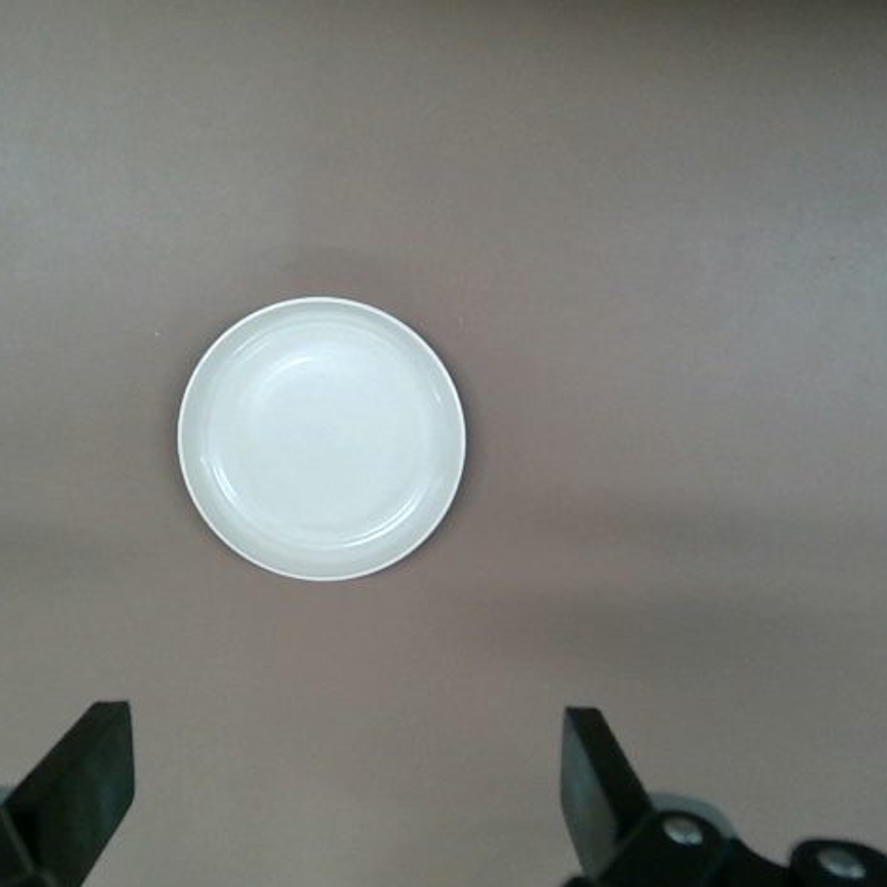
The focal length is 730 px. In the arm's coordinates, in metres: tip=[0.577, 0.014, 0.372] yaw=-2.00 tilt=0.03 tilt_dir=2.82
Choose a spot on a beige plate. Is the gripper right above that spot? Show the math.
Beige plate: at (324, 437)
Where the gripper would land: (380, 465)
Offset right in the image ~ -0.040 m
Offset up in the image ~ 0.021 m
Image right, in the arm's axes = (cos(yaw), sin(yaw)) = (cos(-2.00), sin(-2.00)) = (-0.416, -0.909)
Image up, in the arm's axes = (-sin(yaw), cos(yaw)) = (0.909, -0.416)
Move = offset right * image right + offset up * image up = -0.040 * (-0.416, -0.909) + 0.021 * (0.909, -0.416) = (0.036, 0.028) m
Goal = tip + move = (0.577, 0.014) + (0.036, 0.028) = (0.613, 0.042) m
Length of the move = sqrt(0.036**2 + 0.028**2) = 0.046 m
Lined up (within 0.02 m)? 0.046 >= 0.02, so no
